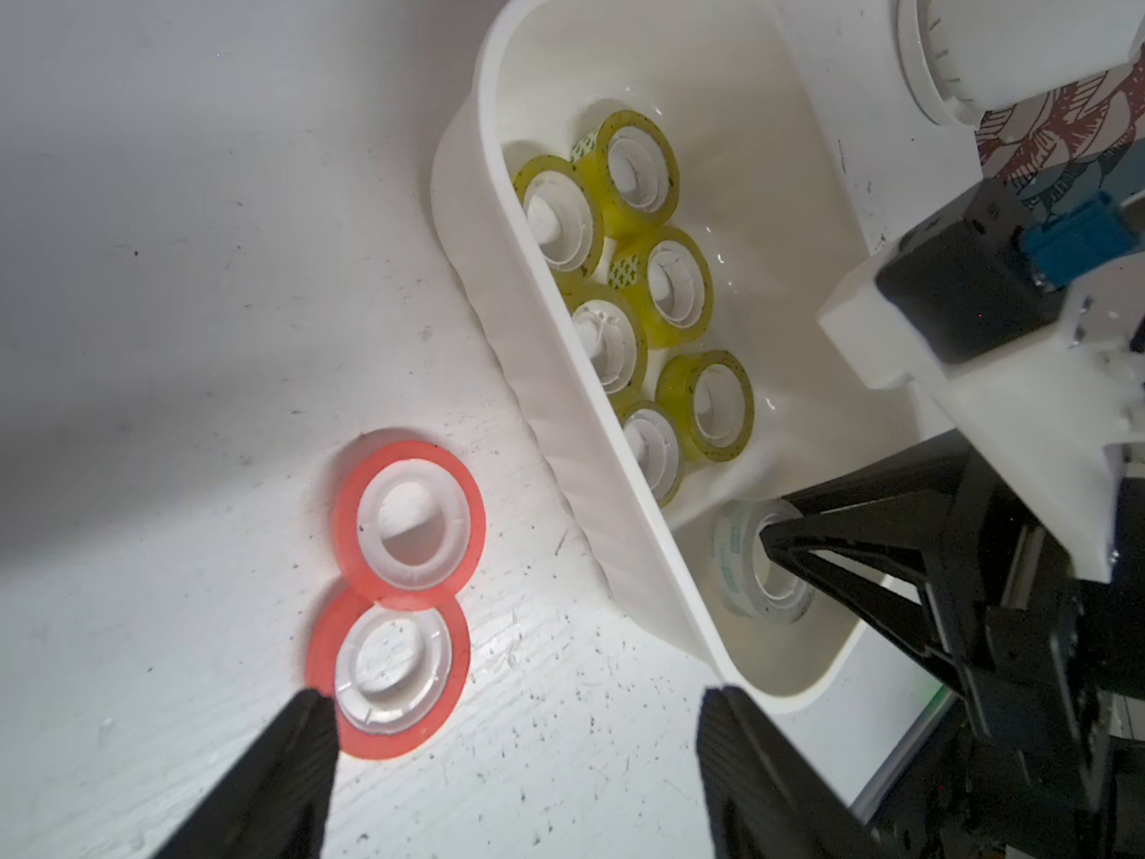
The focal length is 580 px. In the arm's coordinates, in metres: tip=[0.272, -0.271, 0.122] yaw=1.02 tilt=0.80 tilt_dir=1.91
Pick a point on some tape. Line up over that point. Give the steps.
Tape: at (392, 717)
Going straight down, the gripper lands at: (346, 593)
Error right in the image ≈ 0.017 m
Error up in the image ≈ -0.039 m
Image right, in the arm's axes = (cos(yaw), sin(yaw)) = (cos(1.02), sin(1.02)) = (0.523, 0.852)
Image up, in the arm's axes = (-sin(yaw), cos(yaw)) = (-0.852, 0.523)
Move = error right × image right + error up × image up = 0.017 × (0.523, 0.852) + (-0.039) × (-0.852, 0.523) = (0.042, -0.006) m
Target = tip + move = (0.272, -0.271) + (0.042, -0.006) = (0.314, -0.277) m
Length of the move = √(0.042² + (-0.006)²) = 0.042 m
Lined up before the move (within 0.02 m)? 0.042 ≥ 0.02, so no
